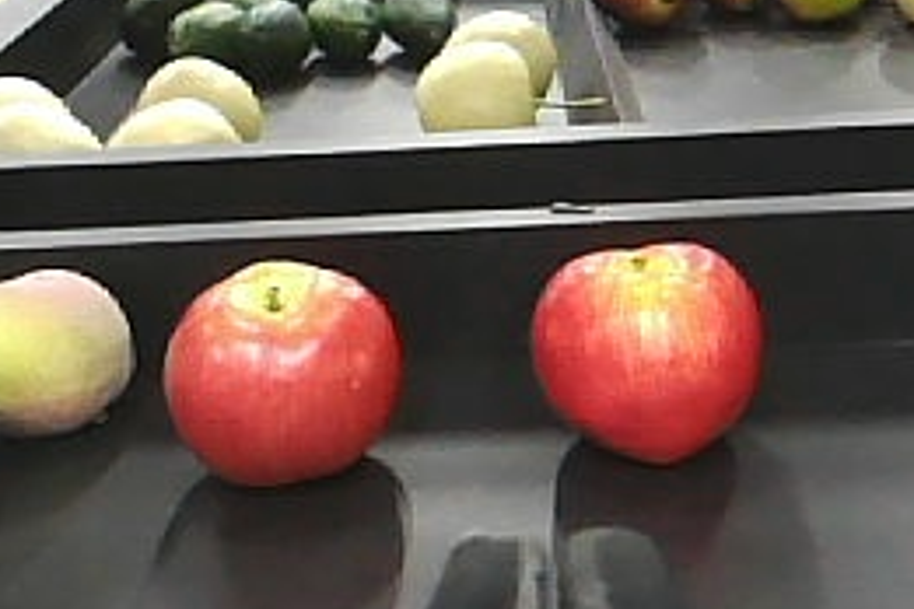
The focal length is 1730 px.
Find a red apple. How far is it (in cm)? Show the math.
Location: (281, 379)
Opposite edges: (166, 372), (400, 372)
Span in pixels = 400 − 166 = 234 px
True span ≈ 9.7 cm
Distance from the camera = focal length × true span ÷ span in pixels = 1730 × 9.7 ÷ 234 = 71.7 cm
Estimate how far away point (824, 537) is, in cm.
67.5
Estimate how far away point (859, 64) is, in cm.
126.9
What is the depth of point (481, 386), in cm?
82.2
